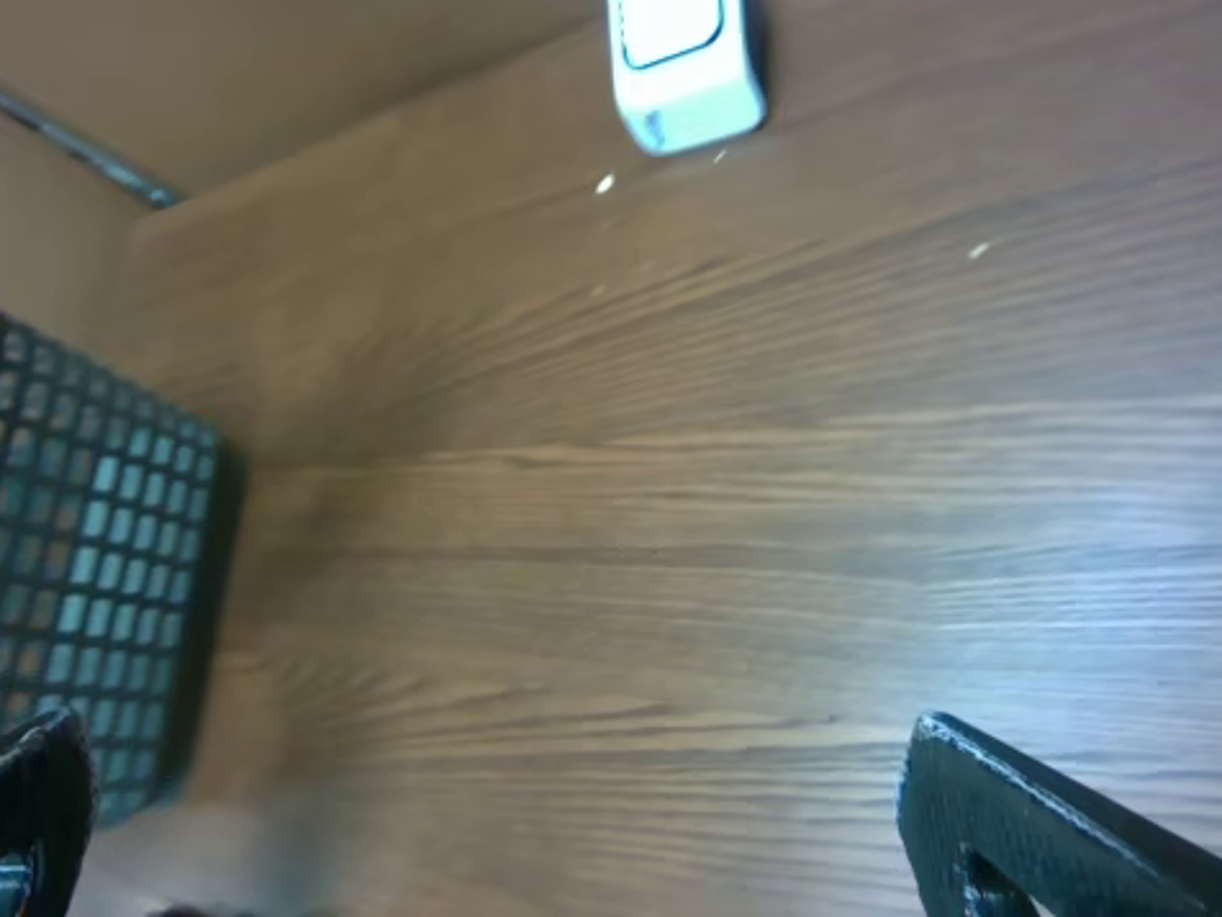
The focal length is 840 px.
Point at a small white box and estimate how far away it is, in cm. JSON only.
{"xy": [691, 104], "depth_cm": 54.9}
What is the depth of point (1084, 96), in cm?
44.2
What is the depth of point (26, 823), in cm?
8.2
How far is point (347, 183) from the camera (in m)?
0.84
